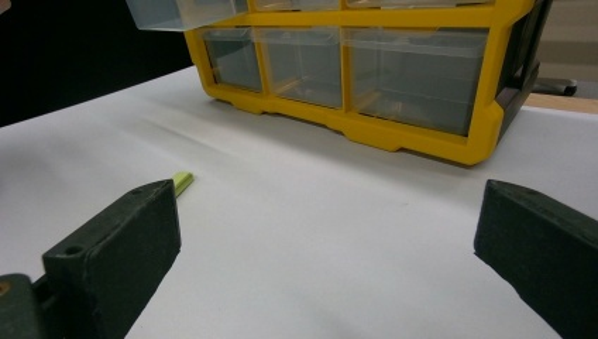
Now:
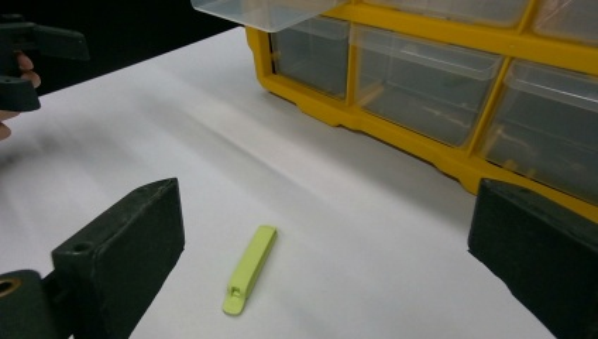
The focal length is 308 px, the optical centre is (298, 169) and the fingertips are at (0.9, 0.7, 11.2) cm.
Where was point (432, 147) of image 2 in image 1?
[321, 111]
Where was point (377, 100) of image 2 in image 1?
[290, 90]
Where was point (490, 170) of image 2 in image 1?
[360, 118]
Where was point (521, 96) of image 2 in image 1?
[360, 54]
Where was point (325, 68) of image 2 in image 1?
[247, 69]
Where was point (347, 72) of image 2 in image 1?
[258, 67]
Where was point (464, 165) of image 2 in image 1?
[343, 119]
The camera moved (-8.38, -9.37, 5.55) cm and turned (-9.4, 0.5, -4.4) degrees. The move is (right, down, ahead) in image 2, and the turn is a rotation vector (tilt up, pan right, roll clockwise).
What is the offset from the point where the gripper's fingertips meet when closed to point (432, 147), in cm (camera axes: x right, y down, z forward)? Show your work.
Same point in image 1: (321, 111)
Lens distortion: small
Corrected for the turn = (321, 111) rotated by (9.4, -0.5, 4.4) degrees = (326, 59)
Shift in x = 326 - 432 = -106 px
Pixels from centre = 326 - 298 = 28 px
Depth = (focal length * move right - pixels from centre * move ahead) / shift = (308 * (-8.38) - 28 * 5.55) / (-106) = (-2581.04 - 155.4) / (-106) = -2736.44 / (-106) = 25.8 cm
Right of the camera = (x - centre x) * depth / focal length = (432 - 298) * 25.8 / 308 = 11.2 cm
Down from the camera = (y - centre y) * depth / focal length = (147 - 169) * 25.8 / 308 = -1.8 cm
From the fingertips = (right, down, depth) - fingertips = (11.2, -1.8, 25.8) - (0.9, 0.7, 11.2) = (10.3, -2.5, 14.6) cm
Would closing now pinch that exact spot? no
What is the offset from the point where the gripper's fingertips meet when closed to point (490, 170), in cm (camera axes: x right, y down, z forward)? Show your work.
Same point in image 1: (360, 118)
Lens distortion: small
Corrected for the turn = (360, 118) rotated by (9.4, -0.5, 4.4) degrees = (366, 69)
Shift in x = 366 - 490 = -124 px
Pixels from centre = 366 - 298 = 68 px
Depth = (focal length * move right - pixels from centre * move ahead) / shift = (308 * (-8.38) - 68 * 5.55) / (-124) = (-2581.04 - 377.4) / (-124) = -2958.44 / (-124) = 23.9 cm
Right of the camera = (x - centre x) * depth / focal length = (490 - 298) * 23.9 / 308 = 14.9 cm
Down from the camera = (y - centre y) * depth / focal length = (170 - 169) * 23.9 / 308 = 0.1 cm
From the fingertips = (right, down, depth) - fingertips = (14.9, 0.1, 23.9) - (0.9, 0.7, 11.2) = (14.0, -0.6, 12.7) cm
Would closing now pinch that exact spot? no
